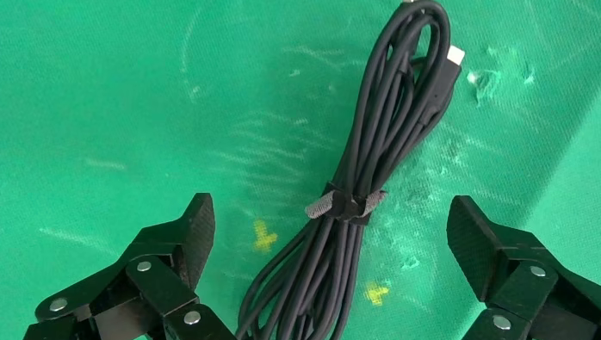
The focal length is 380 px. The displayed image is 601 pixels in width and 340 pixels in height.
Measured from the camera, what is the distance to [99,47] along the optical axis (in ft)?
0.588

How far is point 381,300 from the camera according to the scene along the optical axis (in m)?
0.191

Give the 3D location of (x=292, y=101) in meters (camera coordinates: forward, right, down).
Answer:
(0.180, -0.004, -0.033)

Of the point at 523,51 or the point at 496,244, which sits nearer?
the point at 496,244

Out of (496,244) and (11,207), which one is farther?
(11,207)

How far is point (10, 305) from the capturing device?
19.8 centimetres

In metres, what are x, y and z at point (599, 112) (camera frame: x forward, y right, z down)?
(0.174, 0.143, -0.028)

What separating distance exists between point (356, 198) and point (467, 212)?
42mm

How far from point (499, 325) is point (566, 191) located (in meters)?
0.133

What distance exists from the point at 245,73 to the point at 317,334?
0.406 feet

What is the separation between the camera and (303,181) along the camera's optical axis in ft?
0.607

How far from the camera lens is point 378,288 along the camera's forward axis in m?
0.190

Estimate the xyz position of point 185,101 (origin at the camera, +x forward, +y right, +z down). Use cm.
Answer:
(18.1, -5.5, -3.3)

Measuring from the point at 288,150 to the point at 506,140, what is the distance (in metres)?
0.105

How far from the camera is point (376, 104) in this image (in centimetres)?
14.3

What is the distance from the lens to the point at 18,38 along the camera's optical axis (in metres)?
0.180

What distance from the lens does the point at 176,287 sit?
9.5 centimetres

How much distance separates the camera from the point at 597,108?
0.571 feet

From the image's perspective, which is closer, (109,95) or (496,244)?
(496,244)

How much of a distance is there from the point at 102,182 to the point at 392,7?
16.3 cm
